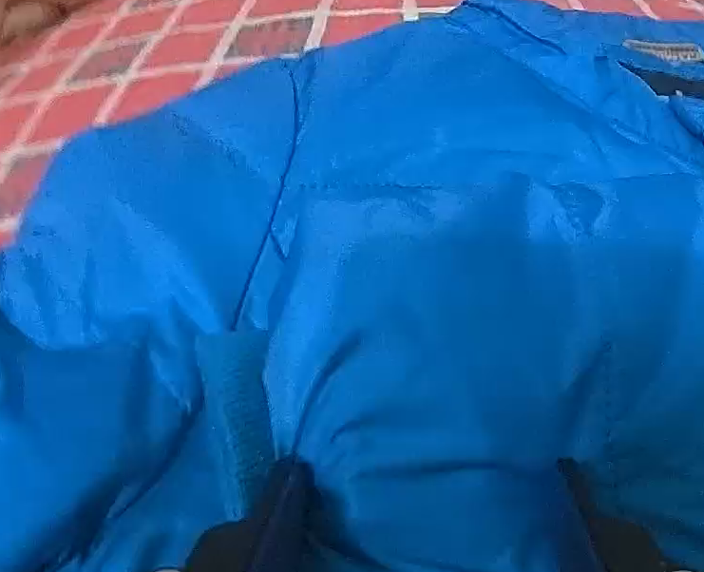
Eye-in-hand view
What's the distance from my viewpoint to the point at <553, 561>? Roughly 97 mm from the viewpoint.
What's the length of the vector from the point at <66, 154> to the point at <457, 238>? ~132 mm
Which is the more distant of the point at <31, 485> and the point at <404, 228>? It would be the point at <404, 228>.
Could you tell me how far apart the point at <31, 485> and the point at <553, 561> really are? Looks like 105 mm.
checking depth order, the point at <66, 154> or the point at <486, 569> nearer the camera? The point at <486, 569> is nearer the lens.
Estimate depth: the point at <295, 80>. Maybe 203 mm.
How far off is the point at <457, 238> from whoever took this picture? Approximately 130 mm.
